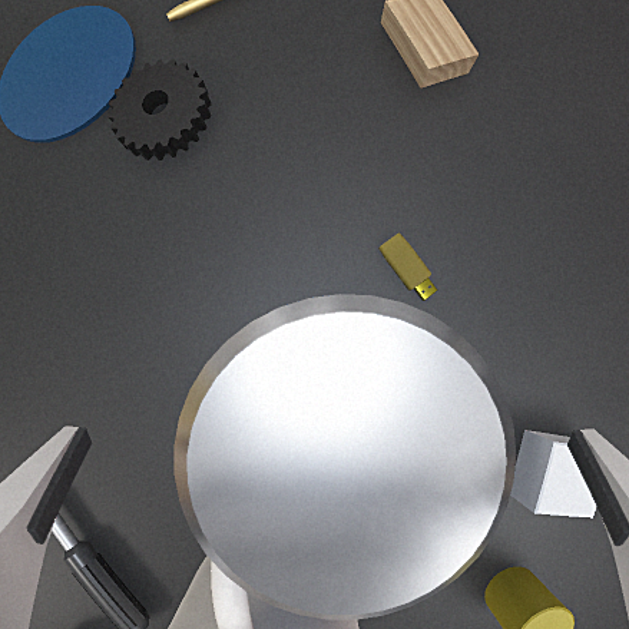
1. Q: lateral offset of the block at pixel (550, 477) from the end effector's fingertips.
8.8 cm right
2. My fingers vs the gear: how far apart, left to right?
7.2 cm left
3. how much further does the gripper need to advance to be level with the plug at pixel (407, 265)
11.3 cm
4. How far ahead of the fingertips, along the approach axis, is the cylinder at pixel (527, 608)?
0.8 cm
